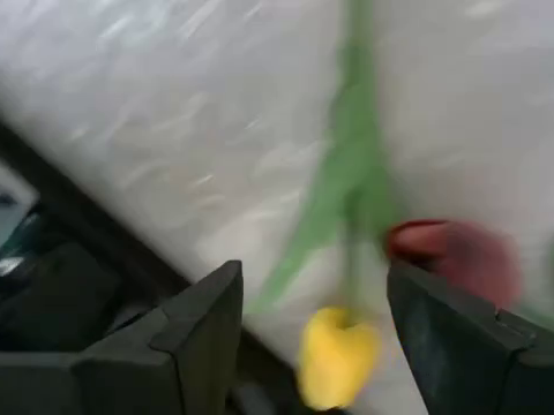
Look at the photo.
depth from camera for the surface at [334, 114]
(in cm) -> Around 12.6cm
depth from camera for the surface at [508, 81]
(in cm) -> Around 10.8cm
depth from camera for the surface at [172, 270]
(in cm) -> Around 18.7cm
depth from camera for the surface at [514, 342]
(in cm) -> Around 5.9cm
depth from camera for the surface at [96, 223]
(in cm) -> Around 17.0cm
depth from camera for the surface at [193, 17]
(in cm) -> Around 11.8cm
